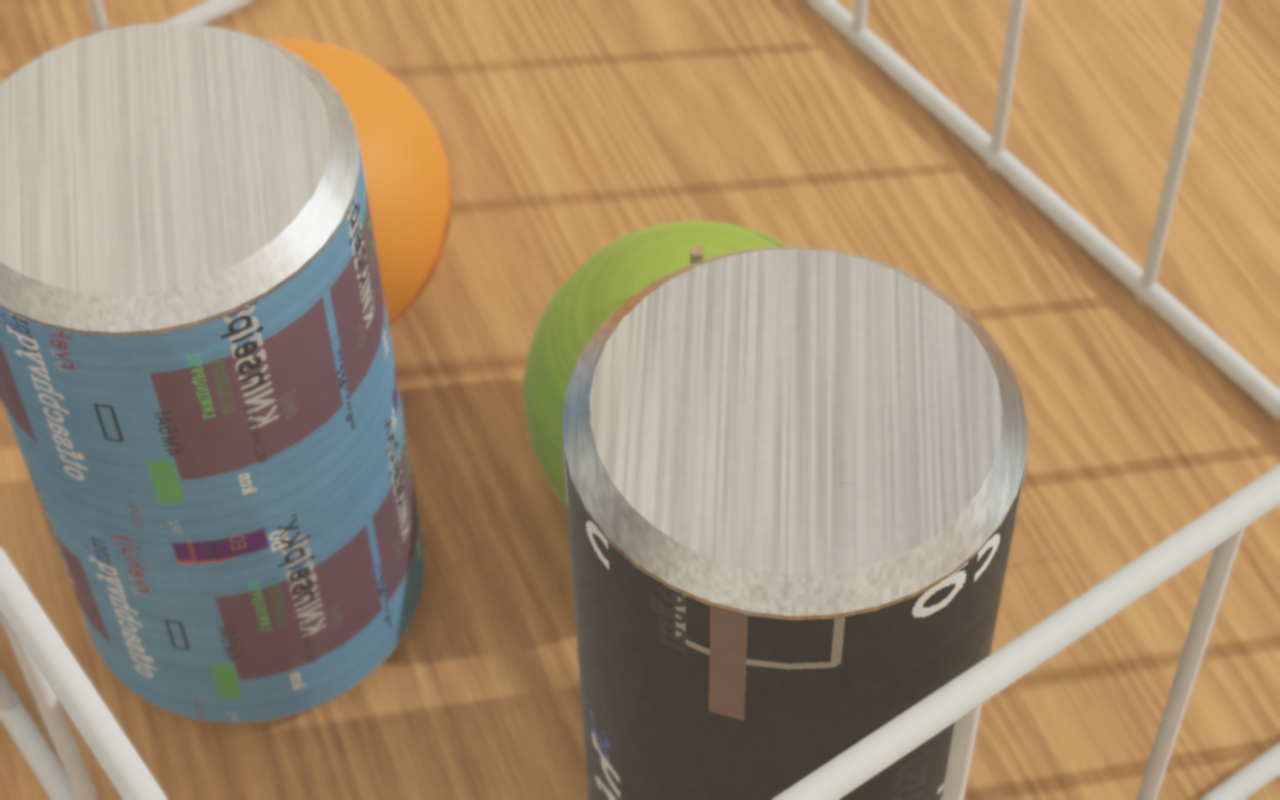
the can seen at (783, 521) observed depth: 12.4 inches.
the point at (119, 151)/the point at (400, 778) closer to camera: The point at (119, 151).
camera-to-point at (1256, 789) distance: 16.6 inches.
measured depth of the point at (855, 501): 12.5 inches.
